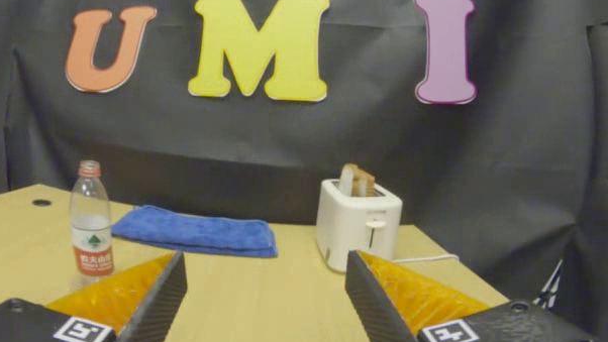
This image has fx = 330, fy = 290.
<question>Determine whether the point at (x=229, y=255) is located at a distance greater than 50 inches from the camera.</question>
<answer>no</answer>
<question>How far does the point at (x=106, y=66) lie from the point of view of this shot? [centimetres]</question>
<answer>79.9 centimetres</answer>
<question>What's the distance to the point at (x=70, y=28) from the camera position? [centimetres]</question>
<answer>80.2 centimetres</answer>
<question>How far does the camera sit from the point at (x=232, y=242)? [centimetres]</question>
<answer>68.9 centimetres</answer>
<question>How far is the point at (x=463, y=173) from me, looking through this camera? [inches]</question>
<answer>29.6 inches</answer>
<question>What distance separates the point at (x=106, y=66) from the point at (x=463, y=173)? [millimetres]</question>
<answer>1022 millimetres</answer>
